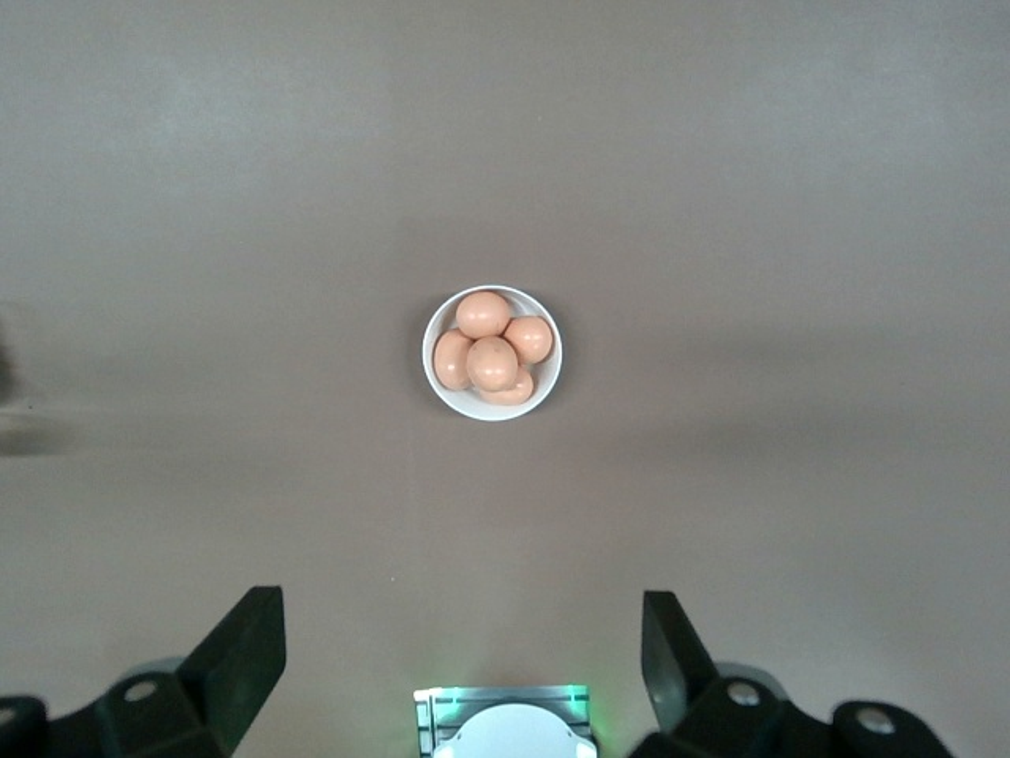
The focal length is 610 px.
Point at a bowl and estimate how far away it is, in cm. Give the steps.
Pixel: (491, 354)
Endpoints: (422, 352), (561, 352)
Apparent size = 561 − 422 = 139 px
Actual size ≈ 12.1 cm
Depth = focal length × actual size ÷ apparent size = 610 × 12.1 ÷ 139 = 53.1 cm
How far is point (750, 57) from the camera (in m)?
0.502
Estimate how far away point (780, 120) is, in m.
0.515
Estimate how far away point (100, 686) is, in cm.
68.3
